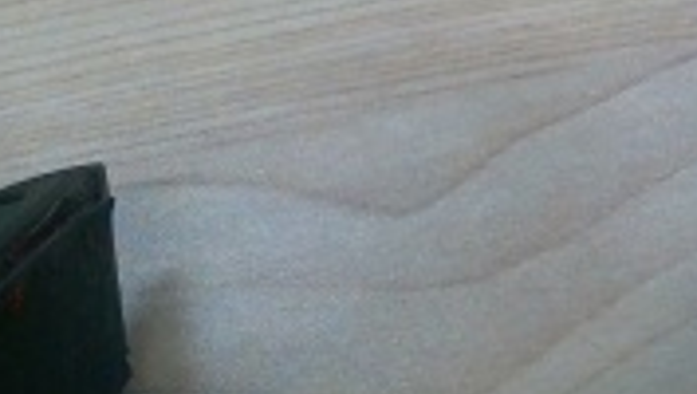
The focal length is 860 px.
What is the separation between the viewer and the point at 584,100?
0.110 metres

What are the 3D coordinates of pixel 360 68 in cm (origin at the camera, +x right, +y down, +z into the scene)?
(0.2, -1.7, 11.4)

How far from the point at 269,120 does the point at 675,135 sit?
52mm

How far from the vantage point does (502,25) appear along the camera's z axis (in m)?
0.116

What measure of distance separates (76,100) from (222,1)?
0.024m

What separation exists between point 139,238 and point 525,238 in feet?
0.153

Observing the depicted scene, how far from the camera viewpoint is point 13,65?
0.118m

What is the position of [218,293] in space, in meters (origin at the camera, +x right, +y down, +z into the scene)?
(-0.015, 0.011, 0.102)

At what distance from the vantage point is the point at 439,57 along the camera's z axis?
0.375 feet

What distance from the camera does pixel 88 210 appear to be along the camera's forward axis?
3.28 inches

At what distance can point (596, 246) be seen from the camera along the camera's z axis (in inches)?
3.99

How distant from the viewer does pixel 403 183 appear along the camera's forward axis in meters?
0.107

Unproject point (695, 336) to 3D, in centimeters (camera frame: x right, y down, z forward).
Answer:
(4.0, 1.6, 9.6)

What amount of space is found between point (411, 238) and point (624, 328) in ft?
0.089

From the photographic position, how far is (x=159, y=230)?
0.106 meters

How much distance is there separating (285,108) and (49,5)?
0.124ft

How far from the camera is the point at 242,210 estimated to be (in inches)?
4.19

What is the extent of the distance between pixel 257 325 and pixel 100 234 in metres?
0.023
